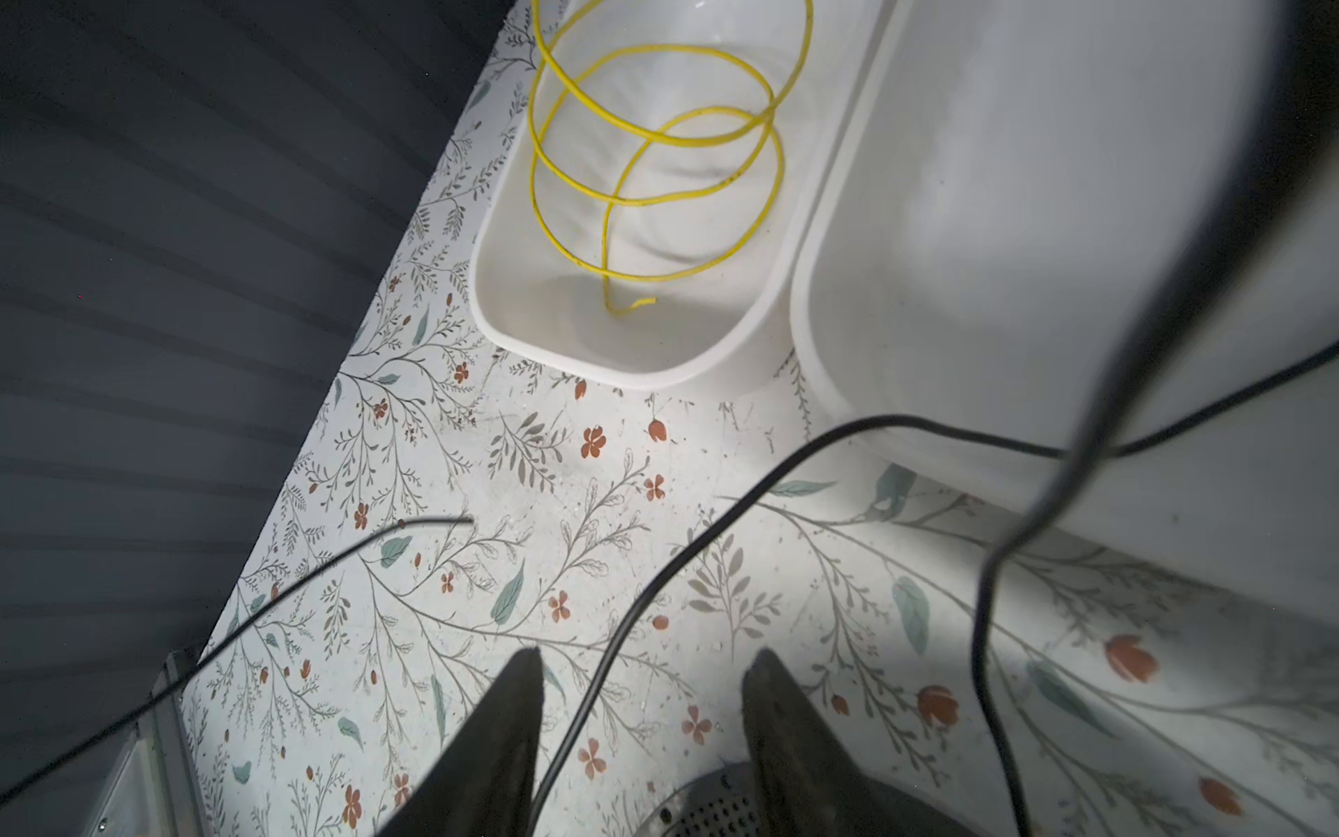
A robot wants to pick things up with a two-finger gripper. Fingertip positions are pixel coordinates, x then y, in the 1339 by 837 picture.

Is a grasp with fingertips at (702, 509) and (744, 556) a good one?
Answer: Yes

